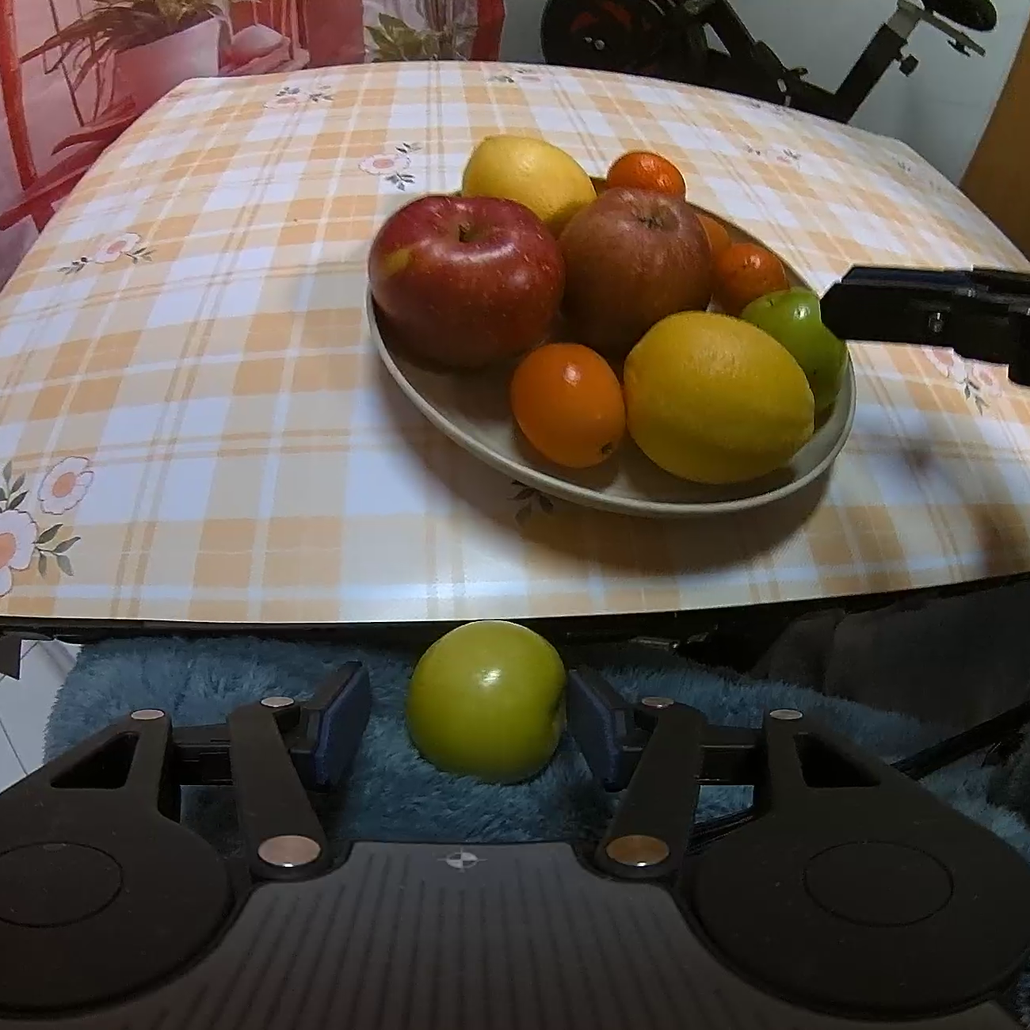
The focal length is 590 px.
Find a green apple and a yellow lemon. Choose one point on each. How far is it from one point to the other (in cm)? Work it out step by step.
Green apple: at (486, 688), depth ≈ 13.7 cm
Yellow lemon: at (719, 406), depth ≈ 15.2 cm
Offset in the image plane ≈ 9.8 cm
Depth offset = 15.2 - 13.7 = 1.5 cm
Distance = sqrt(offset in the image plane^2 + depth offset^2) = sqrt(9.8^2 + 1.5^2) = 9.9 cm
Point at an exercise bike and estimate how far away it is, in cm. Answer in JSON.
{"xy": [635, 40], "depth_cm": 99.9}
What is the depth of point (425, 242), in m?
0.165
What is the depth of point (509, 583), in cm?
17.8
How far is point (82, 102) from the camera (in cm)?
37.9
